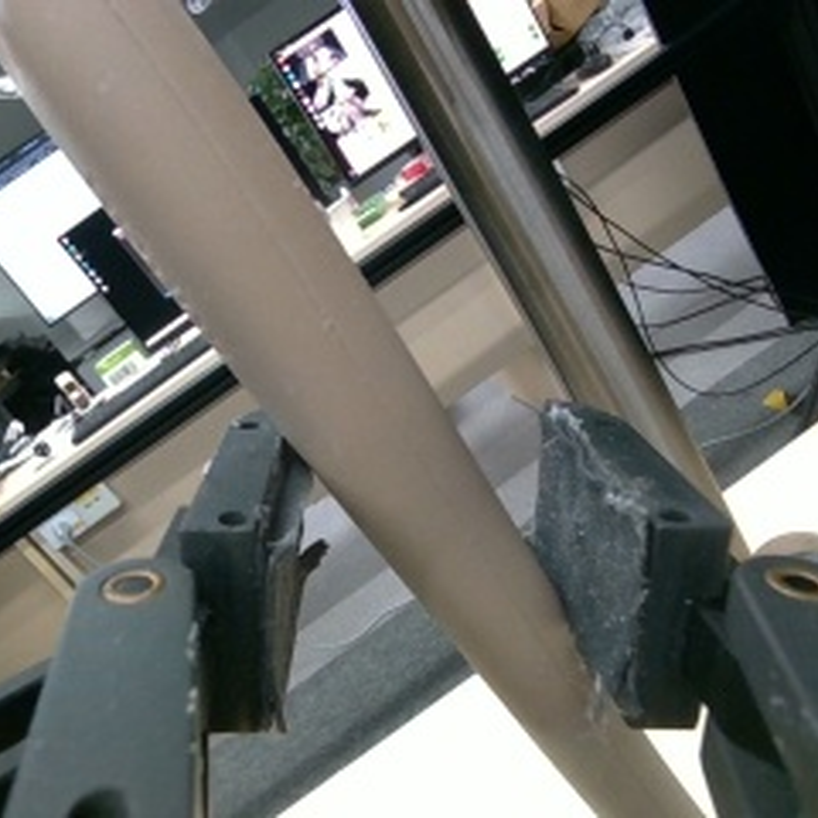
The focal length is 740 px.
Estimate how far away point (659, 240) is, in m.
1.72
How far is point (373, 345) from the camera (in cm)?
8.3
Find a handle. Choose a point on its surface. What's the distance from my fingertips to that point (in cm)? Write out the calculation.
Where the fingertips would meet: at (423, 458), depth ≈ 11.4 cm
Handle: at (202, 206), depth ≈ 7.4 cm
Ahead = object depth - fingertip depth = 7.4 - 11.4 = -4.0 cm
Right of the fingertips ≈ -2.5 cm
Down from the fingertips ≈ -2.8 cm
Total distance = sqrt(ahead^2 + right^2 + down^2) = sqrt((-4.0)^2 + (-2.5)^2 + (-2.8)^2) = 5.5 cm
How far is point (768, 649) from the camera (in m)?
0.06
